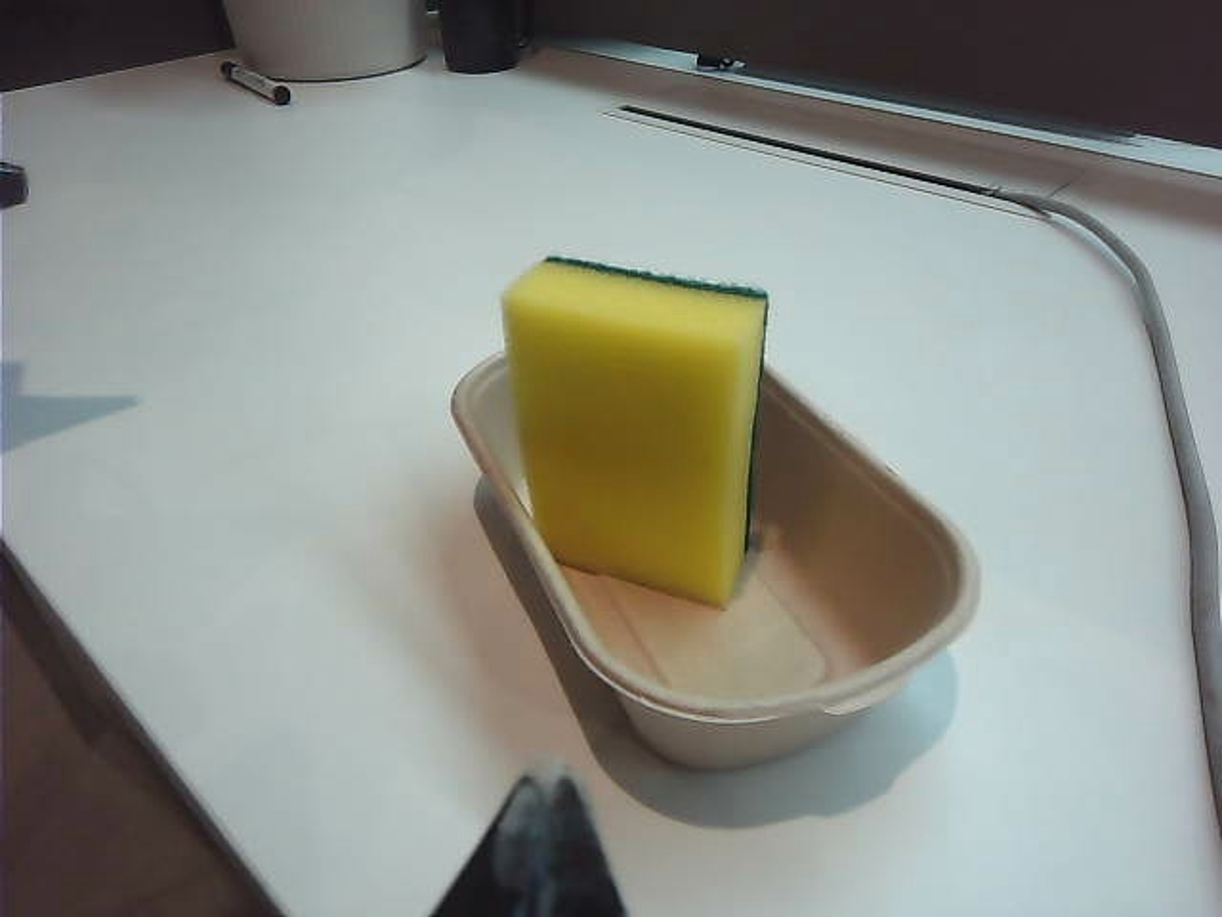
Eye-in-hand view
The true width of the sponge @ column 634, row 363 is 7.2 cm.
